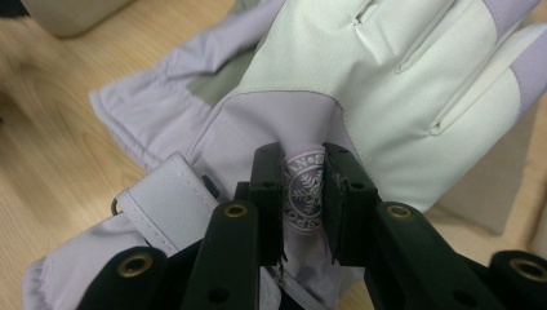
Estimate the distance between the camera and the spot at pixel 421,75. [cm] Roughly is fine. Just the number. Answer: 11
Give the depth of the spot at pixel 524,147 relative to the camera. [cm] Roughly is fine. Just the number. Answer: 22
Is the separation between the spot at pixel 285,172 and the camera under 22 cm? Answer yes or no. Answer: yes
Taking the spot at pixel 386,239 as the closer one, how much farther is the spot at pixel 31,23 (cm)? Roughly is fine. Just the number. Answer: 23
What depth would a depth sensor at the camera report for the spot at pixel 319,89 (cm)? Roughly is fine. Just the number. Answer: 10
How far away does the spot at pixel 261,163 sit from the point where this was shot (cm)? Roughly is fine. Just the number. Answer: 9
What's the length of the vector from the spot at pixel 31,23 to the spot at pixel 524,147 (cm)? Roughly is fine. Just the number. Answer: 48
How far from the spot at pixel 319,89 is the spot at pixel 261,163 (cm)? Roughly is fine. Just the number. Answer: 4
